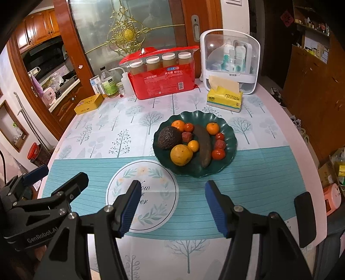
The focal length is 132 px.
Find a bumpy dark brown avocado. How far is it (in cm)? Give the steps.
Position in the image: (169, 137)
Endpoints: (157, 138), (182, 138)
Apparent span = 182 - 157 = 25 px
Actual span ≈ 6.4 cm
Distance from the camera = focal length · actual span / apparent span = 132 · 6.4 / 25 = 33.8 cm
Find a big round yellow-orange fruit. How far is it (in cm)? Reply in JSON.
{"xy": [181, 155], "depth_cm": 31.1}
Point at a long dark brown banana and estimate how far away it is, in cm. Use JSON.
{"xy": [203, 146], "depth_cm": 33.2}
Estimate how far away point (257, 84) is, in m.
0.575
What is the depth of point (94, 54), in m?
0.530
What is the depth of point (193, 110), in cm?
48.5
